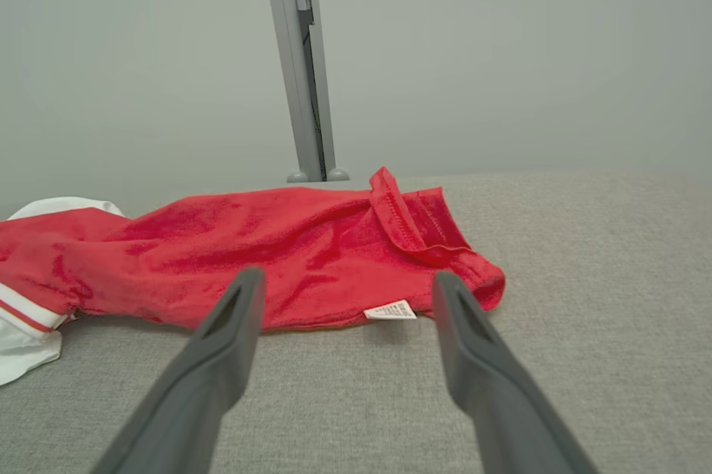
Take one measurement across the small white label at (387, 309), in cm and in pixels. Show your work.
Real size: about 2.6 cm
Edges: (367, 309), (411, 309)
Size in the image = 411 - 367 = 44 px
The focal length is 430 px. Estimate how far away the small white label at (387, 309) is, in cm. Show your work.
Depth = focal length * real size / size in the image = 430 * 2.6 / 44 = 25.4 cm
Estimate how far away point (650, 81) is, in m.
0.589
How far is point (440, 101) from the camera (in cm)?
63.8
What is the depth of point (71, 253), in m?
0.247
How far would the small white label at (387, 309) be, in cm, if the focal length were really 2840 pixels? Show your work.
Depth = focal length * real size / size in the image = 2840 * 2.6 / 44 = 167.8 cm
